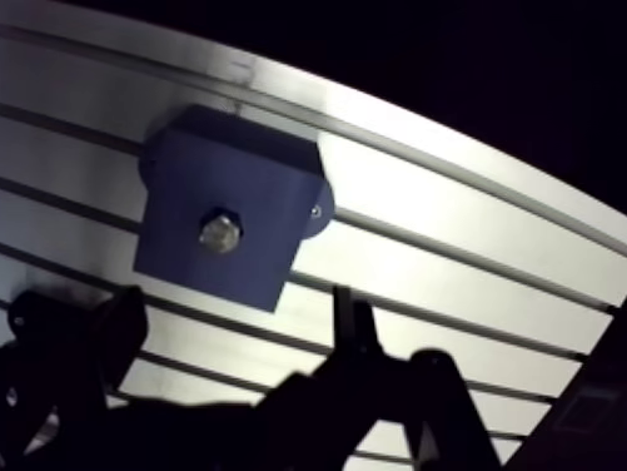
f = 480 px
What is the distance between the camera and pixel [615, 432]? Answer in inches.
72.4 in
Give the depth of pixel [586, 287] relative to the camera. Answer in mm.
322 mm
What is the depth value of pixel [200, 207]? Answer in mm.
214 mm
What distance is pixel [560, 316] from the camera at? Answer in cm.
33.2 cm
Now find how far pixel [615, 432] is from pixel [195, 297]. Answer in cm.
234.9 cm
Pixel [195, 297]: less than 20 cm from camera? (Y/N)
N
